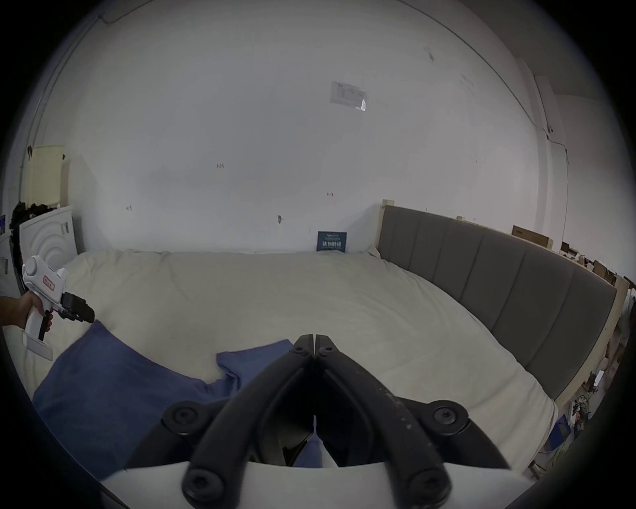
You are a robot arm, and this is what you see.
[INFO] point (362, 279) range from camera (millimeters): 722
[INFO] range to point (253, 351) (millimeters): 343
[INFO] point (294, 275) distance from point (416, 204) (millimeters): 998
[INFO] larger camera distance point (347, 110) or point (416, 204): point (416, 204)
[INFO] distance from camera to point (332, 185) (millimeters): 1010
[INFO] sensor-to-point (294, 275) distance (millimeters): 729
